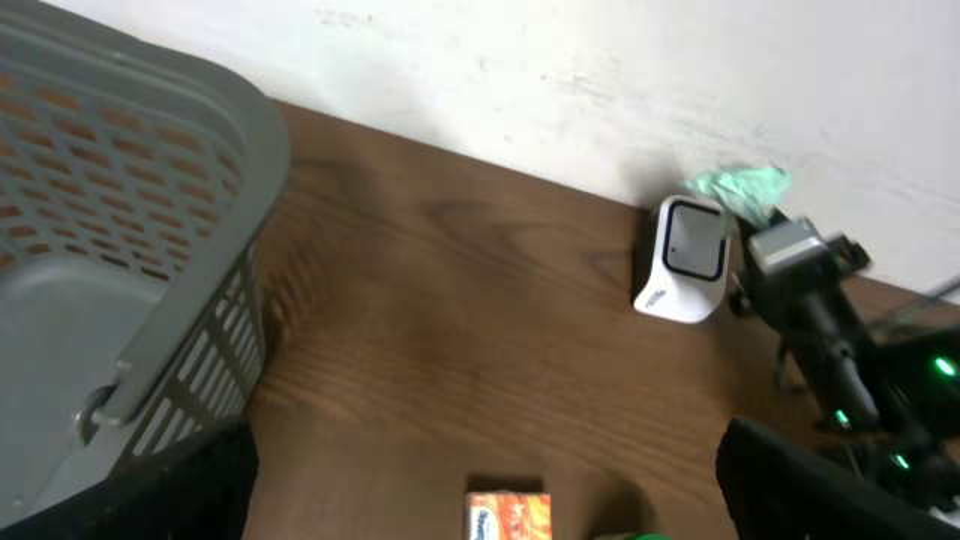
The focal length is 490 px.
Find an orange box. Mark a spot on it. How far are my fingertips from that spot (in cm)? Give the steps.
Where the fingertips would meet: pixel (478, 443), depth ≈ 9.5 cm
Orange box: pixel (507, 516), depth ≈ 40.4 cm
Ahead = object depth - fingertip depth = 40.4 - 9.5 = 30.9 cm
Right of the fingertips ≈ 2.1 cm
Down from the fingertips ≈ 17.1 cm
Straight-line distance = √(ahead² + right² + down²) = √(30.9² + 2.1² + 17.1²) = 35.4 cm
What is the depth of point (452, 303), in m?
0.524
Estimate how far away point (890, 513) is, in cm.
6.0
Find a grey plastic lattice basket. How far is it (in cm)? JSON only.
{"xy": [144, 149], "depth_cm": 31.5}
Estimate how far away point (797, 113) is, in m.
0.496
